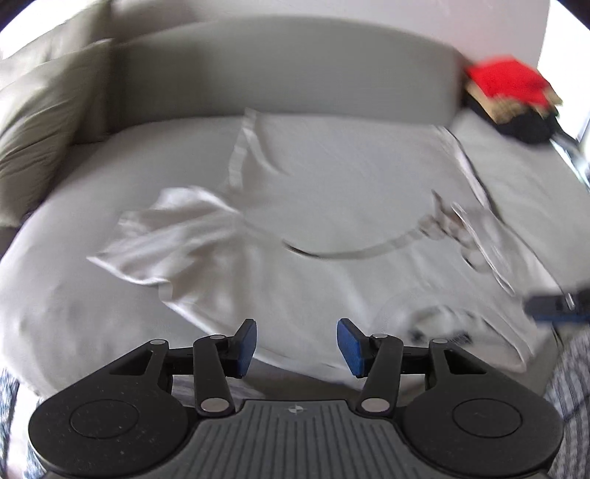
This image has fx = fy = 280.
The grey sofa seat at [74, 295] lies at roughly 215 millimetres from the camera.
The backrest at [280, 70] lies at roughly 523 millimetres from the camera.
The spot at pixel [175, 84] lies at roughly 537 millimetres from the camera.
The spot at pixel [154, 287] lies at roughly 230 millimetres from the camera.
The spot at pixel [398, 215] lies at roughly 326 millimetres from the camera.
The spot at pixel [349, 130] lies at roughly 499 millimetres from the camera.
